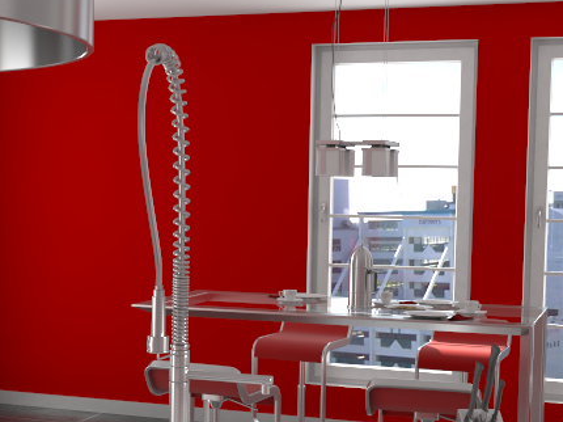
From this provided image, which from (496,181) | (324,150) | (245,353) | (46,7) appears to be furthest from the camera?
(245,353)

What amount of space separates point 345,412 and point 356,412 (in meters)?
0.07

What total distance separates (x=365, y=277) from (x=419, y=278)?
2120 millimetres

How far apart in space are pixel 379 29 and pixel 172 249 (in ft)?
6.24

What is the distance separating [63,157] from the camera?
7.72 m

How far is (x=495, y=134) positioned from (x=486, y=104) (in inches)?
7.2

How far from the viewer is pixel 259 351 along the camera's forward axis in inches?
235

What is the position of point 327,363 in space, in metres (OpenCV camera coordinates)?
(0.29, 0.96, 7.34)

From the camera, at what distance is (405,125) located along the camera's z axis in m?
7.18

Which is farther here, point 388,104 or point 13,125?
point 13,125

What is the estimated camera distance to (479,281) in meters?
6.94

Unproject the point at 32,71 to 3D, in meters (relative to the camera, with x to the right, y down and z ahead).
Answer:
(-1.68, -0.94, 7.78)

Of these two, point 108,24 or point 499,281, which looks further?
point 108,24

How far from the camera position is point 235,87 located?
7.36 metres

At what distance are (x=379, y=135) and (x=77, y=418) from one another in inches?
104

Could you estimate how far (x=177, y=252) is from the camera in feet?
7.94

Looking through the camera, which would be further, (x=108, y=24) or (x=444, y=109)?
(x=108, y=24)

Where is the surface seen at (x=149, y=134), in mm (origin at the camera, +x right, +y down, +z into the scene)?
(-857, -497, 7537)

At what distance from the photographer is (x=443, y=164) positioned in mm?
7117

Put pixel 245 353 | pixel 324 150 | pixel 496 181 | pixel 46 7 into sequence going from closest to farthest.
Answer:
pixel 46 7 → pixel 324 150 → pixel 496 181 → pixel 245 353

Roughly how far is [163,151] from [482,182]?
2041 millimetres

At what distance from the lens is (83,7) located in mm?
1032

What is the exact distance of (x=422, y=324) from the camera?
4714mm
